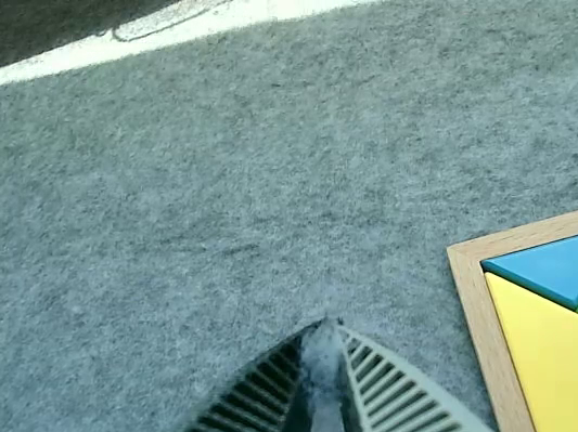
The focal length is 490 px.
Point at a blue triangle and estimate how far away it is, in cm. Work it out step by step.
Pixel: (557, 270)
Opposite edges: (550, 243), (567, 306)
Size in pixels = √((567 - 550)² + (306 - 243)²) = 65 px
Real size ≈ 2.3 cm
Distance from the camera = focal length · real size / size in pixels = 490 · 2.3 / 65 = 17.3 cm
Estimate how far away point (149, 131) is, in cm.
27.7
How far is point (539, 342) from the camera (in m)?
0.159
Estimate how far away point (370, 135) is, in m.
0.227
